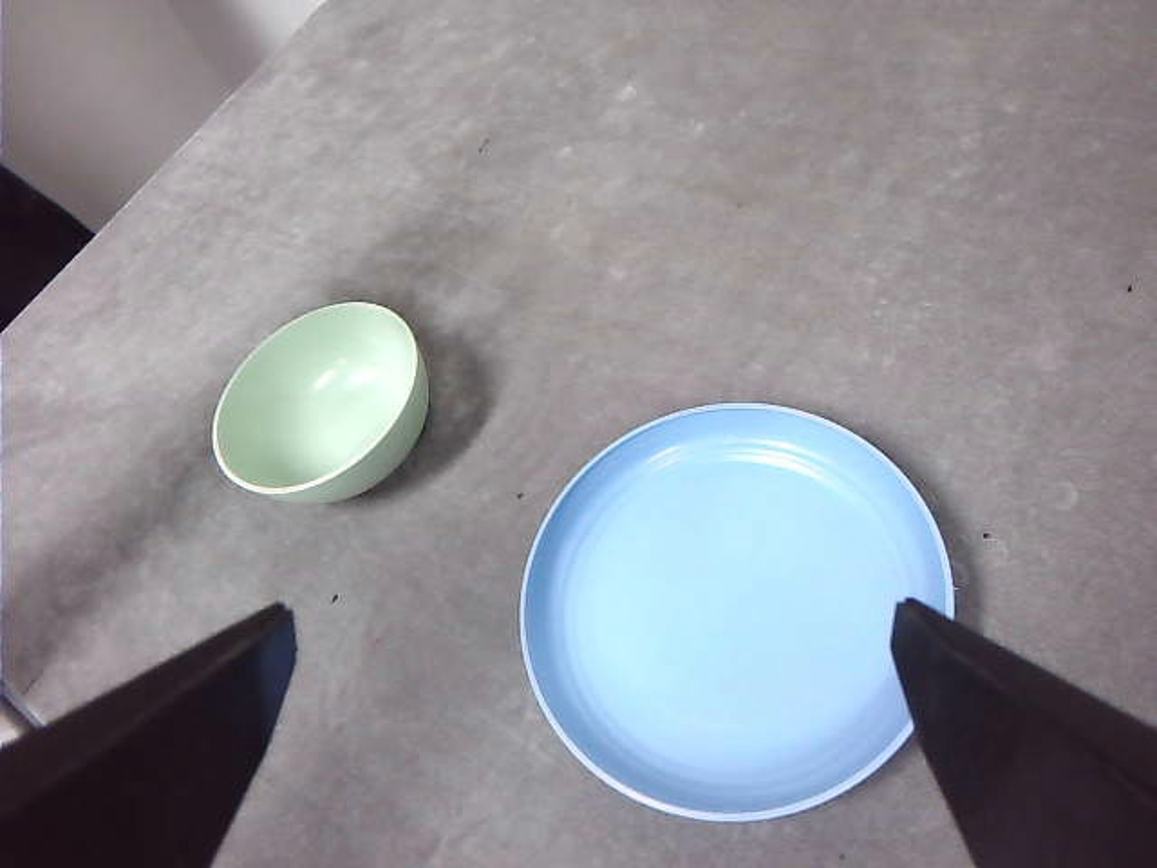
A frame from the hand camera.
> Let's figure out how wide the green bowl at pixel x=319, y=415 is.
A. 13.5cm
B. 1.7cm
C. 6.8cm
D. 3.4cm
A
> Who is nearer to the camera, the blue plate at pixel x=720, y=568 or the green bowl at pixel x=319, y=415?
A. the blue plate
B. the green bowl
A
